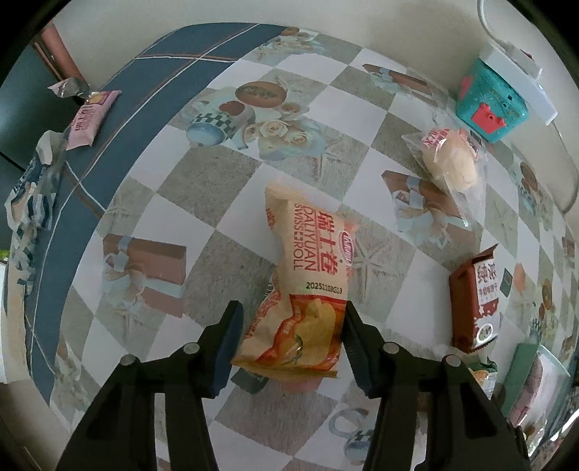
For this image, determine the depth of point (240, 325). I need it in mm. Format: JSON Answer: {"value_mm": 104}
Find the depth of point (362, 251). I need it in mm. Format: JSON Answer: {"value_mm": 146}
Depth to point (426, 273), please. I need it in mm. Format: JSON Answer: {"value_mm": 142}
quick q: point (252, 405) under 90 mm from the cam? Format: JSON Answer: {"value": false}
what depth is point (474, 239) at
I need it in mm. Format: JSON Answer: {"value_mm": 147}
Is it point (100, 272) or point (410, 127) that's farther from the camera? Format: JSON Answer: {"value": "point (410, 127)"}
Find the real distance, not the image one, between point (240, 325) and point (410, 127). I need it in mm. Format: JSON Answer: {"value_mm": 225}
